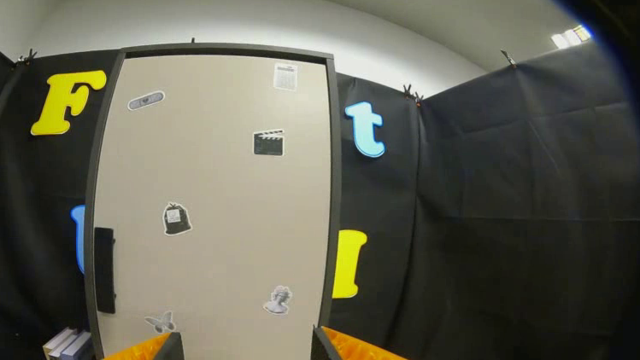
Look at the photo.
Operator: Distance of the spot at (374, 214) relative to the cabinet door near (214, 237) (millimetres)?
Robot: About 811 mm apart.
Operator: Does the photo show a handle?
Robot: Yes.
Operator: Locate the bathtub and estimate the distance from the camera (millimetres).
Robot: No bathtub in view, so I can't say.
